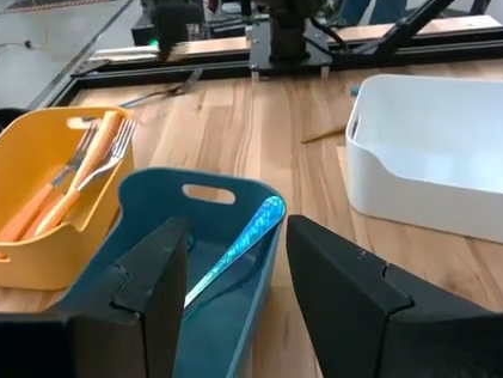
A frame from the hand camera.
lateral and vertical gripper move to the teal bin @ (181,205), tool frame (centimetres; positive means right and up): [-3, -10]
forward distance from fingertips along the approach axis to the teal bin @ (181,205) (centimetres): 22
